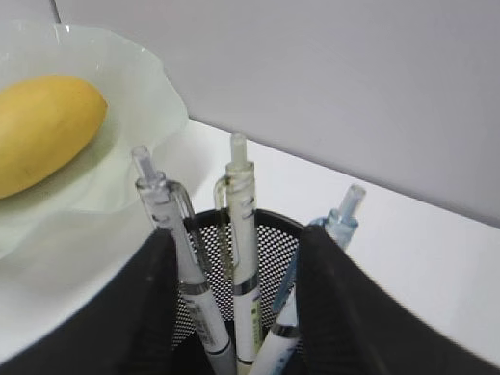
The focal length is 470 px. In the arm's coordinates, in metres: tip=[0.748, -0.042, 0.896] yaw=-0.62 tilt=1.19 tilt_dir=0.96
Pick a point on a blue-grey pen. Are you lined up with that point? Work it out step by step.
Blue-grey pen: at (276, 350)
Spot straight below the gripper: below the image
Gap right in the image: about 0.012 m
Gap up in the image: about 0.000 m
Image right, in the arm's axes = (cos(yaw), sin(yaw)) = (cos(-0.62), sin(-0.62)) = (0.814, -0.581)
Image up, in the arm's axes = (-sin(yaw), cos(yaw)) = (0.581, 0.814)
Move = gap right * image right + gap up * image up = 0.012 * (0.814, -0.581) + 0.000 * (0.581, 0.814) = (0.010, -0.007) m
Target = tip + move = (0.748, -0.042) + (0.010, -0.007) = (0.758, -0.049) m
Length of the move = sqrt(0.010^2 + (-0.007)^2) = 0.012 m
Lined up (within 0.02 m)? 0.012 < 0.02, so yes
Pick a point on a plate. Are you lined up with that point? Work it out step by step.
Plate: at (91, 193)
Spot straight below the gripper: below the image
Gap right in the image: about -0.097 m
Gap up in the image: about 0.143 m
Image right, in the arm's axes = (cos(yaw), sin(yaw)) = (cos(-0.62), sin(-0.62)) = (0.814, -0.581)
Image up, in the arm's axes = (-sin(yaw), cos(yaw)) = (0.581, 0.814)
Move = gap right * image right + gap up * image up = -0.097 * (0.814, -0.581) + 0.143 * (0.581, 0.814) = (0.004, 0.173) m
Target = tip + move = (0.748, -0.042) + (0.004, 0.173) = (0.752, 0.131) m
Length of the move = sqrt(0.004^2 + 0.173^2) = 0.173 m
Lined up (within 0.02 m)? 0.173 >= 0.02, so no
